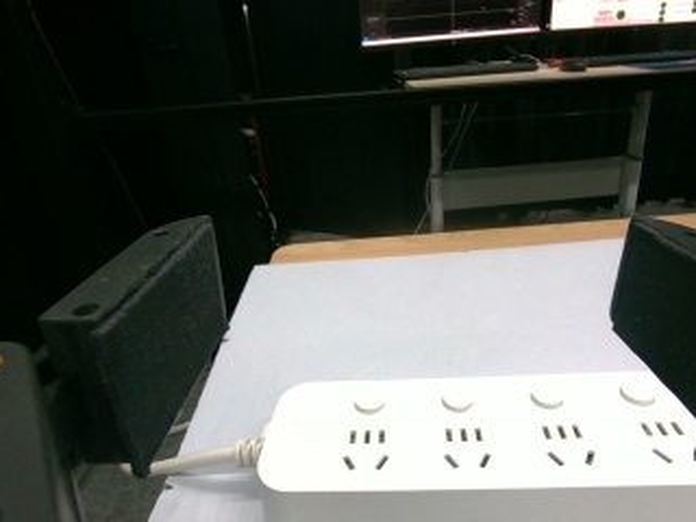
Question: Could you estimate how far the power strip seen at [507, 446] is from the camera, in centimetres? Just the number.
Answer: 19

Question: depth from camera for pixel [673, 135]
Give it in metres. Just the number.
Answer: 2.03

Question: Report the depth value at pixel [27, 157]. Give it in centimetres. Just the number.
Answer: 117

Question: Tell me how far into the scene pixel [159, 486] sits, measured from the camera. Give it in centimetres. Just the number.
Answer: 111

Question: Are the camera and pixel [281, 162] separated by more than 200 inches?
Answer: no

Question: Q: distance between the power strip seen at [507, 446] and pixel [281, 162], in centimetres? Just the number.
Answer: 200

